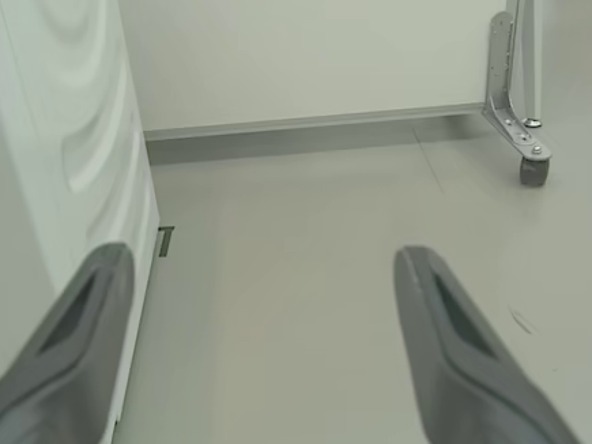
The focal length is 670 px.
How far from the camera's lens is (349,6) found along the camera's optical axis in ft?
3.302

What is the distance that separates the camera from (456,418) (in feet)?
0.291

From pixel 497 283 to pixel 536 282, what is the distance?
46mm

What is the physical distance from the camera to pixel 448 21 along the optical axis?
1.035 metres

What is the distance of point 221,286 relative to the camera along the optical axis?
867 mm

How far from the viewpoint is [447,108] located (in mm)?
1126

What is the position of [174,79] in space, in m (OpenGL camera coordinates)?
(-0.193, 0.227, -1.048)

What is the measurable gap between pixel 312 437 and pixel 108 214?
298mm

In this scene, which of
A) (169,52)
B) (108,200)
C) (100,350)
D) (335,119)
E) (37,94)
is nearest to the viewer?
(100,350)

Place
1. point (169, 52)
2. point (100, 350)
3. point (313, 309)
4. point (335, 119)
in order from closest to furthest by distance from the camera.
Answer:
point (100, 350), point (313, 309), point (169, 52), point (335, 119)

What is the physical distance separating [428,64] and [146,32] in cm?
44.4

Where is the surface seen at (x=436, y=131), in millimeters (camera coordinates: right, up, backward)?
(247, 163, -1218)

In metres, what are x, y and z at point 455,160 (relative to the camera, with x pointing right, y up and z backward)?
(0.258, 0.103, -1.123)

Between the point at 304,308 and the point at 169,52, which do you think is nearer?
the point at 304,308

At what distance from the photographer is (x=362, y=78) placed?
42.39 inches

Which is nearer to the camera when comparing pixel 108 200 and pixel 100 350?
pixel 100 350

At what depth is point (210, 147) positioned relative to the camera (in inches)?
47.71

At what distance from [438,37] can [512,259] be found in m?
0.374

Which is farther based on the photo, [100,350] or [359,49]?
[359,49]

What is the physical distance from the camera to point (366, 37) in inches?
40.87

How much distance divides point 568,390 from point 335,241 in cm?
35.5

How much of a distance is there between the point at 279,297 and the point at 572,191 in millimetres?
481

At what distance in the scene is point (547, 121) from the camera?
1.233 m
